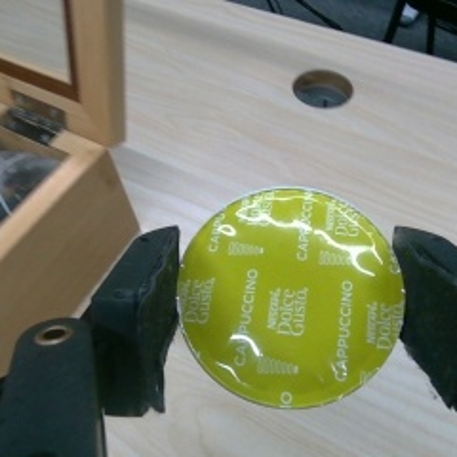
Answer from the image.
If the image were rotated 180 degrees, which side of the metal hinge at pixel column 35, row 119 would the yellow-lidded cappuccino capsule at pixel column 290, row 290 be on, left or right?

Left

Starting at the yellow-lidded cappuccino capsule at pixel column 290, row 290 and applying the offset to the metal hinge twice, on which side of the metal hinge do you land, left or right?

Left

